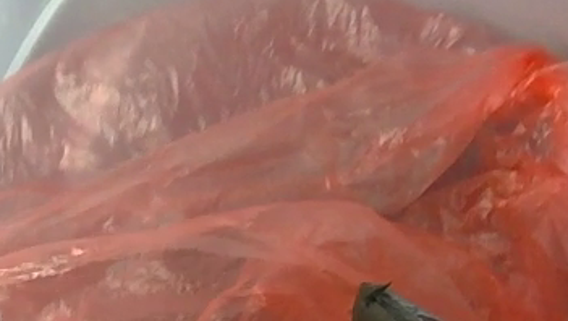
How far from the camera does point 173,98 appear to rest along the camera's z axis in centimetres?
25.8

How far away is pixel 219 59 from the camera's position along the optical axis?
26.4cm

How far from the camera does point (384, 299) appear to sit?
0.444 feet

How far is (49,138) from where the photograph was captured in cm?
24.8

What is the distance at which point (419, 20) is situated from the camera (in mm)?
264

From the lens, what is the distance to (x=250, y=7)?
26.9 cm

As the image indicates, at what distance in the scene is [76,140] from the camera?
24.9 cm
